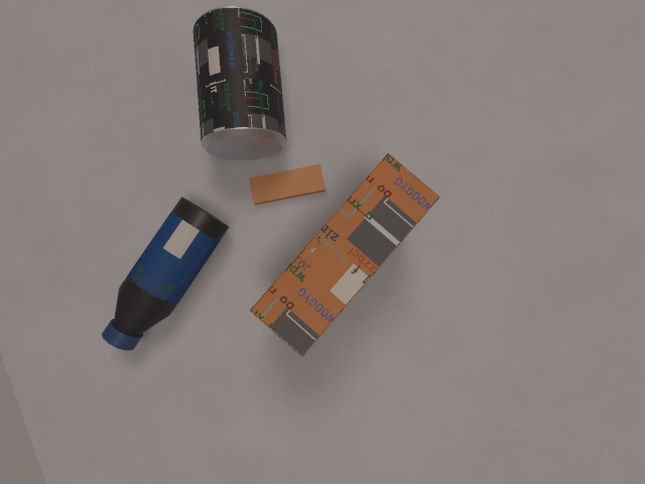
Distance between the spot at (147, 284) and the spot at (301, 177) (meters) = 0.166
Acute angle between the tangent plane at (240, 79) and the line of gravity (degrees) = 79
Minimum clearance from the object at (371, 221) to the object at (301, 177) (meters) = 0.030
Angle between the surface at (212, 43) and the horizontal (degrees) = 22
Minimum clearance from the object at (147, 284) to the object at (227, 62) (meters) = 0.045
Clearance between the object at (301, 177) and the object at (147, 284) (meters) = 0.032
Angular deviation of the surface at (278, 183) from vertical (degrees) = 90
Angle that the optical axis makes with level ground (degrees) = 86
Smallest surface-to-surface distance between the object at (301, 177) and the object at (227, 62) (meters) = 0.016
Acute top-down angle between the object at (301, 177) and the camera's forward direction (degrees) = 79
